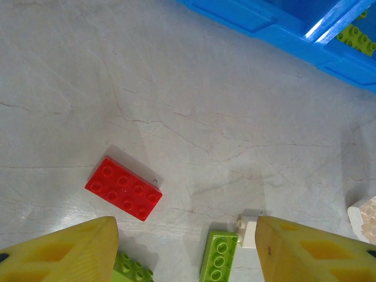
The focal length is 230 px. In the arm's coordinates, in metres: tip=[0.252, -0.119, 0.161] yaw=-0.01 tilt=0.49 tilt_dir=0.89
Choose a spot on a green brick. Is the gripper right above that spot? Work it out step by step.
Green brick: pixel (220, 259)
Going straight down, the gripper lands at: (139, 167)
Gap right in the image ≈ 0.086 m
Gap up in the image ≈ -0.108 m
Image right, in the arm's axes = (cos(yaw), sin(yaw)) = (cos(-0.01), sin(-0.01)) = (1.000, -0.010)
Image up, in the arm's axes = (-sin(yaw), cos(yaw)) = (0.010, 1.000)
Move = gap right · image right + gap up · image up = 0.086 · (1.000, -0.010) + (-0.108) · (0.010, 1.000) = (0.085, -0.109) m
Goal = tip + move = (0.252, -0.119) + (0.085, -0.109) = (0.337, -0.228) m
Distance to move = √(0.085² + (-0.109)²) = 0.138 m
Lined up (within 0.02 m)? 0.138 ≥ 0.02, so no
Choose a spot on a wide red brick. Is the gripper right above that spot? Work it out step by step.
Wide red brick: pixel (123, 188)
Going straight down, the gripper lands at: (139, 167)
Gap right in the image ≈ -0.017 m
Gap up in the image ≈ -0.014 m
Image right, in the arm's axes = (cos(yaw), sin(yaw)) = (cos(-0.01), sin(-0.01)) = (1.000, -0.010)
Image up, in the arm's axes = (-sin(yaw), cos(yaw)) = (0.010, 1.000)
Move = gap right · image right + gap up · image up = -0.017 · (1.000, -0.010) + (-0.014) · (0.010, 1.000) = (-0.017, -0.014) m
Goal = tip + move = (0.252, -0.119) + (-0.017, -0.014) = (0.235, -0.133) m
Distance to move = √((-0.017)² + (-0.014)²) = 0.022 m
Lined up (within 0.02 m)? 0.022 ≥ 0.02, so no
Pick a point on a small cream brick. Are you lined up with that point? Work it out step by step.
Small cream brick: pixel (250, 226)
Going straight down, the gripper lands at: (139, 167)
Gap right in the image ≈ 0.117 m
Gap up in the image ≈ -0.071 m
Image right, in the arm's axes = (cos(yaw), sin(yaw)) = (cos(-0.01), sin(-0.01)) = (1.000, -0.010)
Image up, in the arm's axes = (-sin(yaw), cos(yaw)) = (0.010, 1.000)
Move = gap right · image right + gap up · image up = 0.117 · (1.000, -0.010) + (-0.071) · (0.010, 1.000) = (0.116, -0.072) m
Goal = tip + move = (0.252, -0.119) + (0.116, -0.072) = (0.368, -0.191) m
Distance to move = √(0.116² + (-0.072)²) = 0.137 m
Lined up (within 0.02 m)? 0.137 ≥ 0.02, so no
